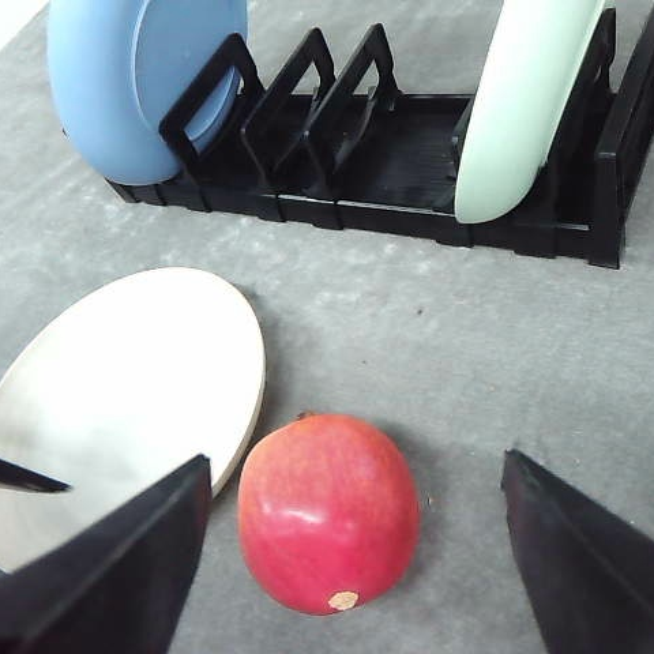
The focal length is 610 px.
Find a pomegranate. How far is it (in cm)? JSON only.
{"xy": [327, 511], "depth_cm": 22.9}
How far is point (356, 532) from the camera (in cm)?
22.9
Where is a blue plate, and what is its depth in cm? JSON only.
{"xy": [141, 82], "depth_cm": 38.4}
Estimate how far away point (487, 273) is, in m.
0.348
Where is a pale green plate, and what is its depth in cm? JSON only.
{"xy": [527, 96], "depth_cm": 23.0}
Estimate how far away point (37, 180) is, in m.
0.594
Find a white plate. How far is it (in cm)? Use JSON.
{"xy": [127, 383], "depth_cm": 40.3}
